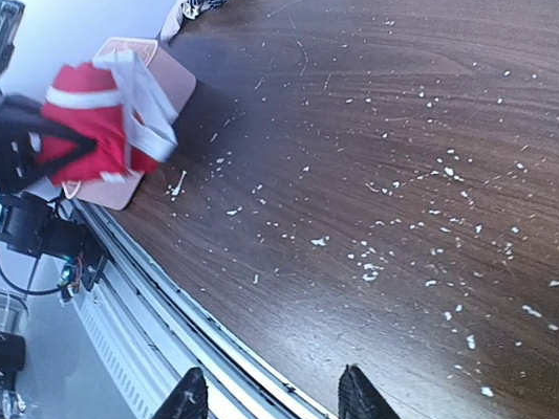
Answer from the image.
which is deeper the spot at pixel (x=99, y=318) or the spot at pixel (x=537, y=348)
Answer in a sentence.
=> It's the spot at pixel (x=99, y=318).
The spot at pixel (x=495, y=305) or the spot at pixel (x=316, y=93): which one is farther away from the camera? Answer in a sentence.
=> I think the spot at pixel (x=316, y=93).
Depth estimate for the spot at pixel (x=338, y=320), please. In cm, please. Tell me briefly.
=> Depth: 24.0cm.
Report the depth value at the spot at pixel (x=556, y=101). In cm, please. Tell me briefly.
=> Looks like 18.6cm.
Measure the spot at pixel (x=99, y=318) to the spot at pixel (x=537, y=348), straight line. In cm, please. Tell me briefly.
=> Around 47.6cm.
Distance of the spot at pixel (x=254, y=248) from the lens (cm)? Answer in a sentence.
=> I'd say 30.6cm.
